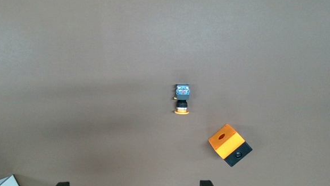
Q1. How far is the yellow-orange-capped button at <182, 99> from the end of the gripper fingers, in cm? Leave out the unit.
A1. 43.2

